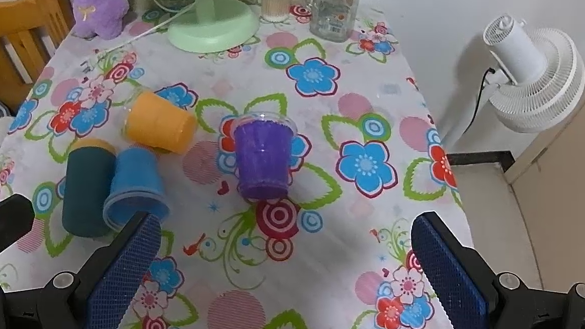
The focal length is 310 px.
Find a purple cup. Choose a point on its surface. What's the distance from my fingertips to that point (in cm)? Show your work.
Where the fingertips would meet: at (287, 211), depth ≈ 12.9 cm
Purple cup: at (263, 135), depth ≈ 32.8 cm
Forward = object depth - fingertip depth = 32.8 - 12.9 = 19.9 cm
Right of the fingertips ≈ -2.4 cm
Down from the fingertips ≈ -2.7 cm
Distance = √(forward² + right² + down²) = √(19.9² + (-2.4)² + (-2.7)²) = 20.2 cm
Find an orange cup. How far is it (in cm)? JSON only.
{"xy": [155, 121], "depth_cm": 34.6}
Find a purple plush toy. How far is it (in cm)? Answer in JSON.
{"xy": [99, 1], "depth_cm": 48.6}
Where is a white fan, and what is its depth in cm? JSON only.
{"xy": [537, 85], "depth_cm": 52.6}
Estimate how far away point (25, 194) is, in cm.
32.0
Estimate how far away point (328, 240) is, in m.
0.322
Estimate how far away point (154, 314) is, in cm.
25.6
